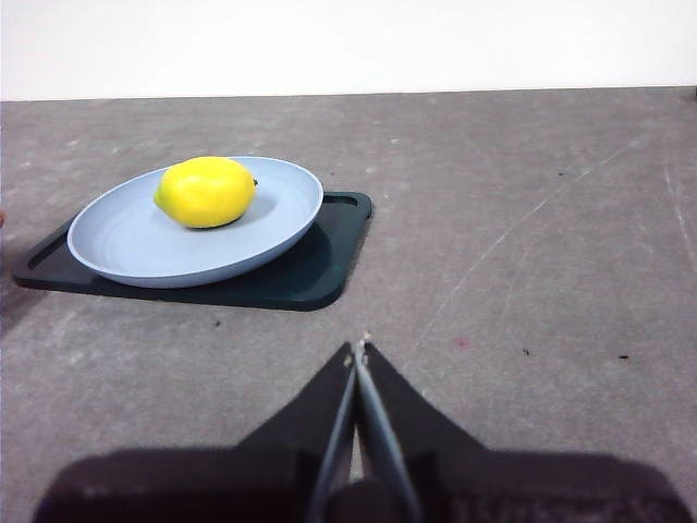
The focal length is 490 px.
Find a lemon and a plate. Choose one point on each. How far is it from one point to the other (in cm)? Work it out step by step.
Lemon: at (207, 191), depth ≈ 38.1 cm
Plate: at (122, 236), depth ≈ 40.6 cm
Difference in the image plane ≈ 8.4 cm
Depth difference = 40.6 − 38.1 = 2.5 cm
Straight-line distance = √(difference in the image plane² + depth difference²) = √(8.4² + 2.5²) = 8.8 cm
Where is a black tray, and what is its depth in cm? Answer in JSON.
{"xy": [306, 278], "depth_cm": 35.0}
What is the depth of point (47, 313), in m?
0.349
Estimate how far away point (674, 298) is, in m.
0.313
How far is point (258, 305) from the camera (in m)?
0.337
